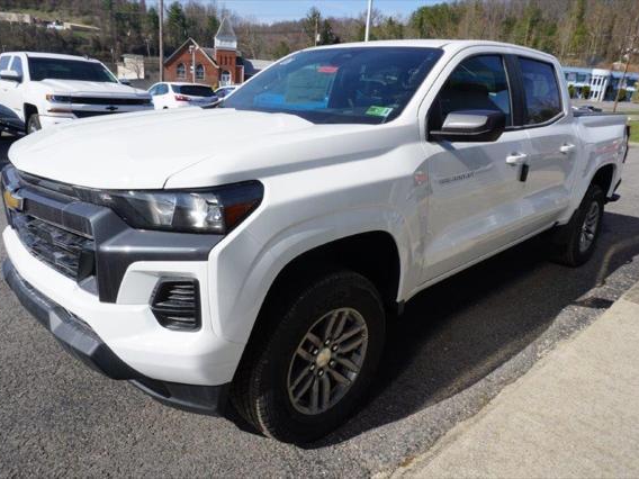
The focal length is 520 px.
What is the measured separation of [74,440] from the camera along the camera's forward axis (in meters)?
2.37

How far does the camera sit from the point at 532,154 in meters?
3.61

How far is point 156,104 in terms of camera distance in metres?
20.0

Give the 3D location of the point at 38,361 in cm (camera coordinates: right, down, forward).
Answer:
(-159, 69, 297)

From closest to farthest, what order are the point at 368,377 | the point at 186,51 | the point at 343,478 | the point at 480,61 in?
1. the point at 343,478
2. the point at 368,377
3. the point at 480,61
4. the point at 186,51

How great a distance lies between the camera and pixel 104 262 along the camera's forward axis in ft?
6.13

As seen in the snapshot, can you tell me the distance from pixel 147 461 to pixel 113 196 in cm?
119

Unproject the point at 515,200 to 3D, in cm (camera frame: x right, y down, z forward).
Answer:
(134, -27, 355)

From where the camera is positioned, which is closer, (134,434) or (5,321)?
(134,434)

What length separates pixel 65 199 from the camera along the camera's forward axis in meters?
2.09

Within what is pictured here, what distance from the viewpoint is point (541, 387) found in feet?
9.57

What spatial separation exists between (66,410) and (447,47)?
2.87 meters

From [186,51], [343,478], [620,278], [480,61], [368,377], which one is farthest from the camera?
[186,51]

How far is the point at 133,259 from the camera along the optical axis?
183cm

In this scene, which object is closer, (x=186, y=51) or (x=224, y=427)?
(x=224, y=427)

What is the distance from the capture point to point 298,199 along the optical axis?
2024 mm

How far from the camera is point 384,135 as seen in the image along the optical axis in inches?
98.2

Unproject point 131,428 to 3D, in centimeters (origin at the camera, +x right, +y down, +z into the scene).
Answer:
(-89, 90, 248)

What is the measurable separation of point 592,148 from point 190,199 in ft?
13.2

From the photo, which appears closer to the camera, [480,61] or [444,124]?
[444,124]

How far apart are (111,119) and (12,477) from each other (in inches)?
70.8

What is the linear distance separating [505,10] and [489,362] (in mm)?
81794

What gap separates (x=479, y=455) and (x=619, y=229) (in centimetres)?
569
